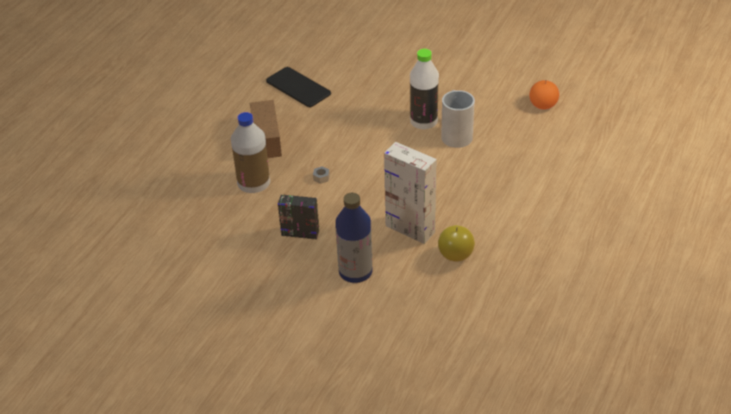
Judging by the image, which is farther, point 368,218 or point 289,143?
point 289,143

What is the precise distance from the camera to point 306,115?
96.49 inches

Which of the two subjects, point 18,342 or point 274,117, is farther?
point 274,117

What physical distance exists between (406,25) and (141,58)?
64.5 centimetres

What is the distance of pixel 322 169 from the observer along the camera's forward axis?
229.2 cm

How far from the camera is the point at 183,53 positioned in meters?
2.64

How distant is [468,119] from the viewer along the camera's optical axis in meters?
2.31

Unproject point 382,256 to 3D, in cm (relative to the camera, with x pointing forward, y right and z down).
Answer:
(212.4, 3.2, 9.6)

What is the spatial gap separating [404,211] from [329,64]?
1.978ft

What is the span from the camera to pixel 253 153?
219.6cm

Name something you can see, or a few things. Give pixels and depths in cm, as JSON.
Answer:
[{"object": "mug", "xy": [458, 118], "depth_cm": 229.9}, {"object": "bottle", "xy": [353, 241], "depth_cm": 199.8}]

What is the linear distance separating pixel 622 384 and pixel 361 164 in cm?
74.1

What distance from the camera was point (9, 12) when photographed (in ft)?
9.16

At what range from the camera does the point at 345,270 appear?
81.04 inches

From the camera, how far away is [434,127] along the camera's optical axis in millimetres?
2406

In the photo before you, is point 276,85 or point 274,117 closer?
point 274,117

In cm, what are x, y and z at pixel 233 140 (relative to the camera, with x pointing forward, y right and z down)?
(219.7, -26.4, -13.3)

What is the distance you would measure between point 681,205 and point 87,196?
3.968 feet
